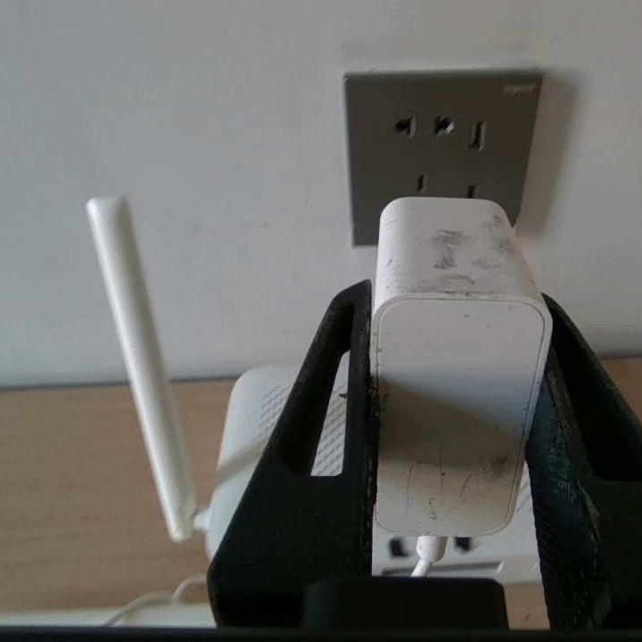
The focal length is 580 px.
The span of the white adapter at pixel 462,319 from edge to edge is 1.1 in.
The object referred to as the white adapter at pixel 462,319 is roughly 2.8 in long.
Of the two, the dark grey wall socket at pixel 439,123 and the white adapter at pixel 462,319, the one nearest the camera is the white adapter.
